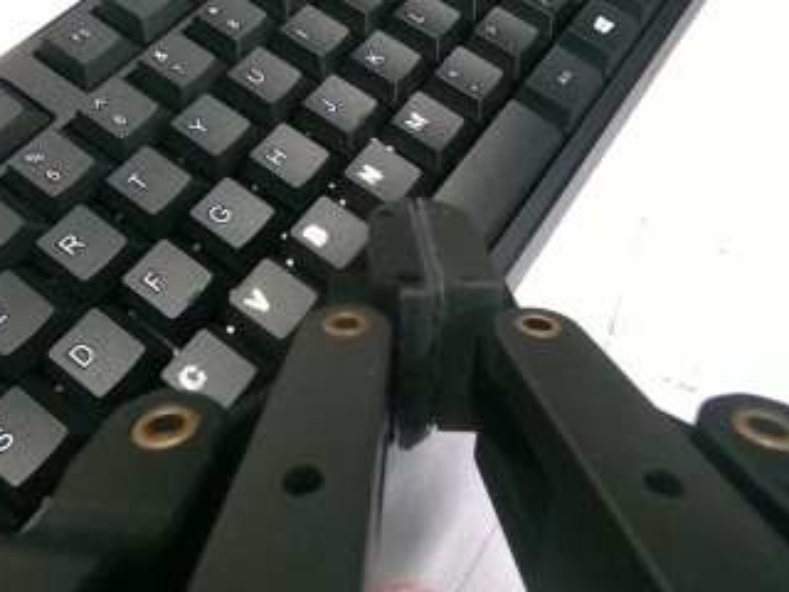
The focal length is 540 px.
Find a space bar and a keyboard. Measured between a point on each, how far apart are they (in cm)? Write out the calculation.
Space bar: pixel (499, 171), depth ≈ 12.3 cm
Keyboard: pixel (112, 208), depth ≈ 11.5 cm
Offset across the image ≈ 8.6 cm
Depth offset = 12.3 - 11.5 = 0.8 cm
Distance = sqrt(offset across the image^2 + depth offset^2) = sqrt(8.6^2 + 0.8^2) = 8.6 cm
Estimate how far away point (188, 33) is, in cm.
13.3
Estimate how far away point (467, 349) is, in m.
0.086
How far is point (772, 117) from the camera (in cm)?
16.0
